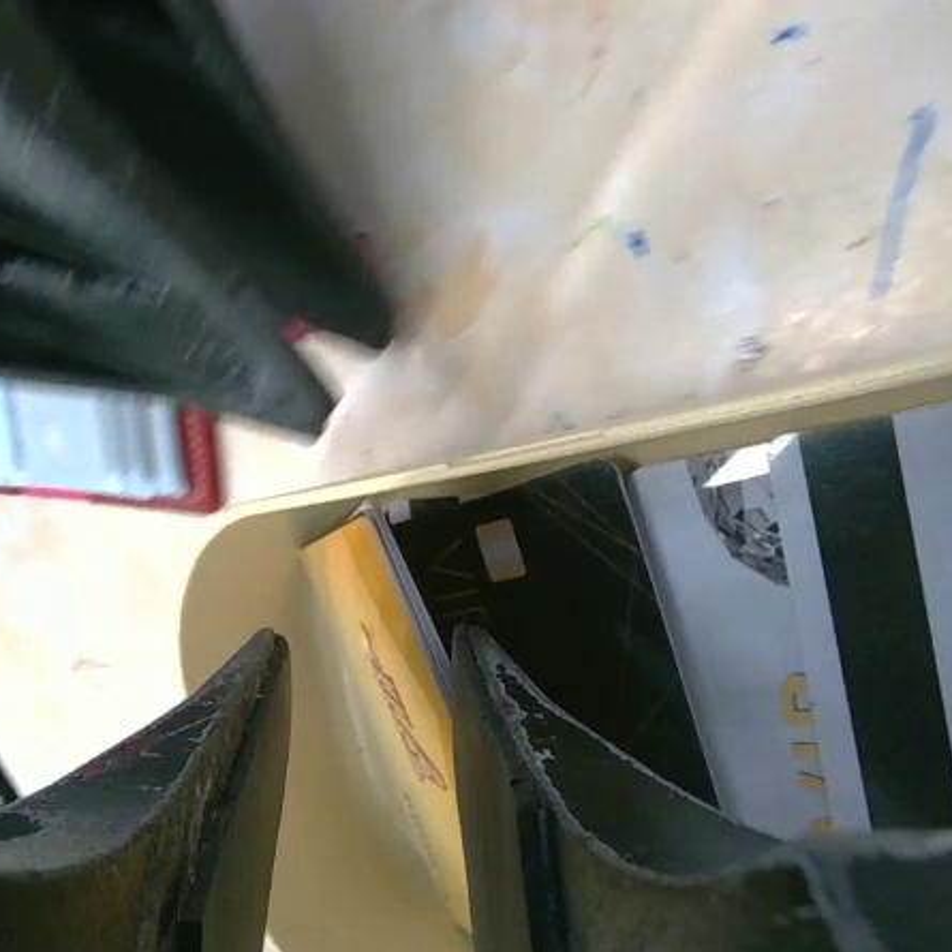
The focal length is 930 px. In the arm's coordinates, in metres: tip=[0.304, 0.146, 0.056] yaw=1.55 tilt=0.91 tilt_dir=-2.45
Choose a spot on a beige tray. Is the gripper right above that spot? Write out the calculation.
Beige tray: pixel (371, 942)
Going straight down, the gripper lands at: (413, 629)
Offset right in the picture ~ -0.014 m
Offset up in the picture ~ -0.071 m
Picture right, in the arm's axes = (cos(yaw), sin(yaw)) = (cos(1.55), sin(1.55)) = (0.021, 1.000)
Picture up, in the arm's axes = (-sin(yaw), cos(yaw)) = (-1.000, 0.021)
Move = offset right * picture right + offset up * picture up = -0.014 * (0.021, 1.000) + (-0.071) * (-1.000, 0.021) = (0.071, -0.015) m
Target = tip + move = (0.304, 0.146) + (0.071, -0.015) = (0.375, 0.131) m
Distance to move = sqrt(0.071**2 + (-0.015)**2) = 0.073 m
Lined up (within 0.02 m)? 0.073 >= 0.02, so no
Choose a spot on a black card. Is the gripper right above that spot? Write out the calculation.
Black card: pixel (523, 557)
Going straight down, the gripper lands at: (413, 629)
Offset right in the picture ~ 0.009 m
Offset up in the picture ~ 0.009 m
Picture right, in the arm's axes = (cos(yaw), sin(yaw)) = (cos(1.55), sin(1.55)) = (0.021, 1.000)
Picture up, in the arm's axes = (-sin(yaw), cos(yaw)) = (-1.000, 0.021)
Move = offset right * picture right + offset up * picture up = 0.009 * (0.021, 1.000) + 0.009 * (-1.000, 0.021) = (-0.009, 0.009) m
Target = tip + move = (0.304, 0.146) + (-0.009, 0.009) = (0.295, 0.155) m
Distance to move = sqrt((-0.009)**2 + 0.009**2) = 0.013 m
Lined up (within 0.02 m)? 0.013 < 0.02, so yes
